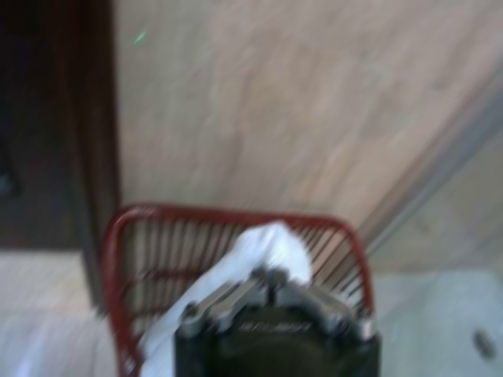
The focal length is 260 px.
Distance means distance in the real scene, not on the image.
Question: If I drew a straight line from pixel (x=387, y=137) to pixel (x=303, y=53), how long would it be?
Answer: Roughly 192 millimeters in a straight line.

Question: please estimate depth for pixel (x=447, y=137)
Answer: It's about 399 millimeters away.

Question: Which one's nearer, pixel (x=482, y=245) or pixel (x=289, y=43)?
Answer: Pixel (x=289, y=43) sits closer.

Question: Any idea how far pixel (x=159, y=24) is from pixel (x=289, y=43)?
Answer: My estimate is 136 millimeters.

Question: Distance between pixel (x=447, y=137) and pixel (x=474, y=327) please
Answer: About 221 millimeters, straight-line.

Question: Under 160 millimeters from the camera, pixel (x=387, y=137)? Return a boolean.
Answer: False

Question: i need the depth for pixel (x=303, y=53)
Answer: I'd estimate 295 millimeters.

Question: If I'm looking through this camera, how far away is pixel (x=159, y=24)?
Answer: 248 millimeters or so.

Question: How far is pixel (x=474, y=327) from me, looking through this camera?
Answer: The depth is 383 millimeters.

